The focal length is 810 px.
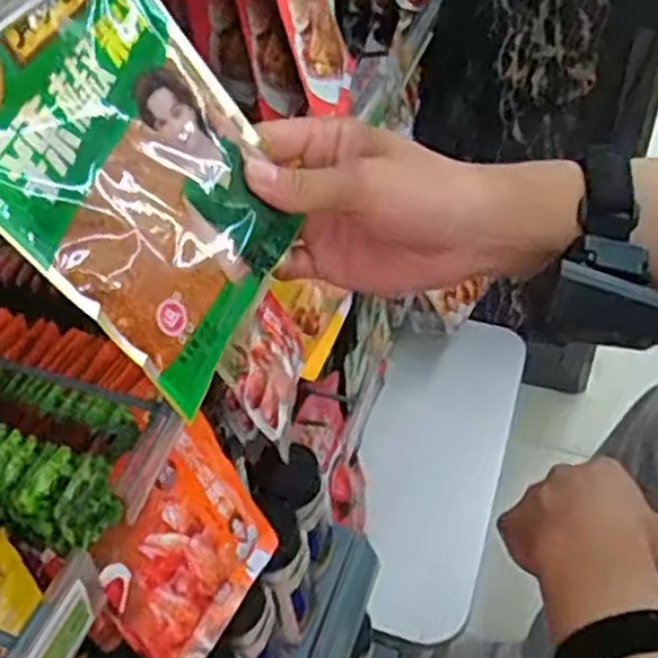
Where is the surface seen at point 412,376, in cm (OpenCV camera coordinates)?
(9.9, 5.7, 98.2)

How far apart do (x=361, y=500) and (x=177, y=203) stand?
0.700 metres

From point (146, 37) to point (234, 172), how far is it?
0.070 meters

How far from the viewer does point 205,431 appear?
0.525 m

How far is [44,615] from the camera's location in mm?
354

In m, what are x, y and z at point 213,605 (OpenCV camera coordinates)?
(-0.075, 0.181, 0.525)

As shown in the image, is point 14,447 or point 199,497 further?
point 199,497

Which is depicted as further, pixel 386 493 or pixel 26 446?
pixel 386 493

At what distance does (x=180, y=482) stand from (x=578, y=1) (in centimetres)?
78.3

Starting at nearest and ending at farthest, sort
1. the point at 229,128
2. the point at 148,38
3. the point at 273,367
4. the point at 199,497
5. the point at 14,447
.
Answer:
the point at 148,38 < the point at 229,128 < the point at 14,447 < the point at 199,497 < the point at 273,367

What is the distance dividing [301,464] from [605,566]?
0.298 meters

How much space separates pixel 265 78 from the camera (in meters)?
0.558

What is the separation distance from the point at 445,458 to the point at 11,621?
63.9 centimetres

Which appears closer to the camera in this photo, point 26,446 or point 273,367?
point 26,446

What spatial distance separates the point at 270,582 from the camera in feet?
2.077

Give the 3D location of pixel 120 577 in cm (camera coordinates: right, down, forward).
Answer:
(-12.1, 14.4, 46.3)

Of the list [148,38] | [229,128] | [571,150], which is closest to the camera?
[148,38]

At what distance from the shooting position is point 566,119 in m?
1.095

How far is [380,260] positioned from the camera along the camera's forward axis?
424 mm

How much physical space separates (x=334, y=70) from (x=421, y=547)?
0.598 m

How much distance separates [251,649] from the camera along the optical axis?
1.975ft

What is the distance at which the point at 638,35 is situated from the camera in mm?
1010

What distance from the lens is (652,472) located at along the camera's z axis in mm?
706
